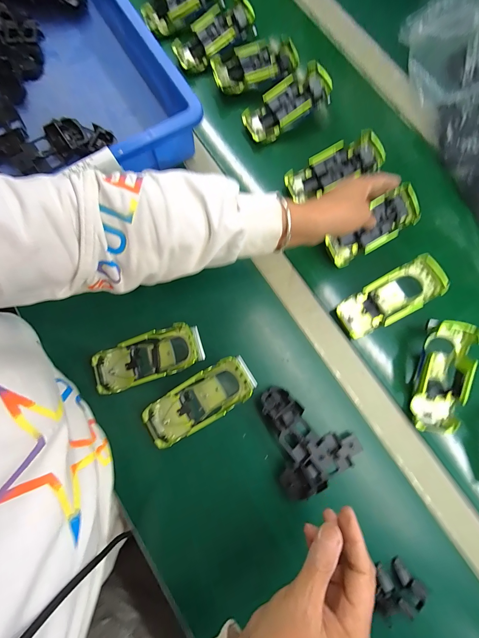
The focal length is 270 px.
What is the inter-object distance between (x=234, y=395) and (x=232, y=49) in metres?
0.526

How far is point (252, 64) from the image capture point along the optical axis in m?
0.421

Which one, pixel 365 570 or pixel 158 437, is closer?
pixel 365 570

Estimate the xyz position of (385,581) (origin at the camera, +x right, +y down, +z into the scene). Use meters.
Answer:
(0.160, 0.286, 0.294)

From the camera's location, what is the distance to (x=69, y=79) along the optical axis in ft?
1.390

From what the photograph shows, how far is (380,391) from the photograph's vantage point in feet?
1.169

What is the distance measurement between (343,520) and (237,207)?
0.997 ft

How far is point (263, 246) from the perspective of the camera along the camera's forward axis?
30.0 cm

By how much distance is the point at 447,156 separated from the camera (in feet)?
1.349

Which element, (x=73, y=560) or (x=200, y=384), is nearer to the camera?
(x=73, y=560)

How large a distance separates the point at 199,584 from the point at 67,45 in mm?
806

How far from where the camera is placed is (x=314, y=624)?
0.197 m

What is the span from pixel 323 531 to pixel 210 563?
19.8cm

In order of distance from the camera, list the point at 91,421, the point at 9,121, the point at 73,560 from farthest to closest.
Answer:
1. the point at 9,121
2. the point at 91,421
3. the point at 73,560

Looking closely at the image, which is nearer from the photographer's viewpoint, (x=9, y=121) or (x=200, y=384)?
(x=200, y=384)

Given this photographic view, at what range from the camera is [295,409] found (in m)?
0.332

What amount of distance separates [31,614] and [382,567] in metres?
0.335

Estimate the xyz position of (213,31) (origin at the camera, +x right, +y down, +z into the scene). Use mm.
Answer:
(-41, -458, 429)

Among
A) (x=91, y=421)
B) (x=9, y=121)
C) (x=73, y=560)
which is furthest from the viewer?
(x=9, y=121)

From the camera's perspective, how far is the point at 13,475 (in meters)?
0.180

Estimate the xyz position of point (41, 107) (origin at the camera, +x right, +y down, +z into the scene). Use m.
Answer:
(-0.301, -0.322, 0.410)

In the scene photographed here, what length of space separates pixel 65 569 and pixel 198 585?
0.676 feet

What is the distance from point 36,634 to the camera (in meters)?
0.165
